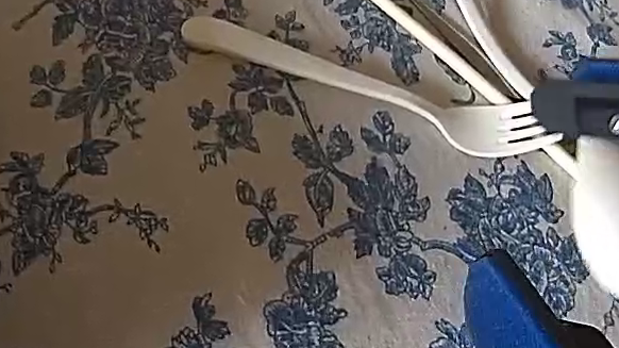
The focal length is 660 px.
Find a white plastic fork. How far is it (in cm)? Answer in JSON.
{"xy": [484, 131], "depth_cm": 22.9}
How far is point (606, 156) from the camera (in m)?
0.19
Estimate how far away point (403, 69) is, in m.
0.25
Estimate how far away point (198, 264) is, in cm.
19.8
